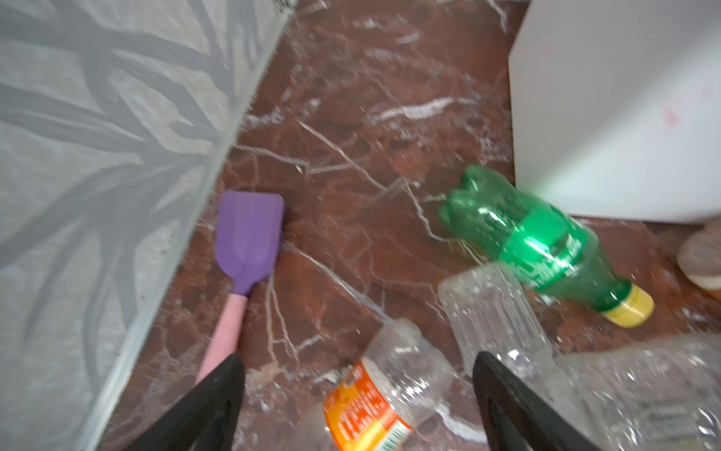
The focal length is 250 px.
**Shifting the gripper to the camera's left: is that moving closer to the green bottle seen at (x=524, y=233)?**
no

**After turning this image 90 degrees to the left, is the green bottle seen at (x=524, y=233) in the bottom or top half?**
top

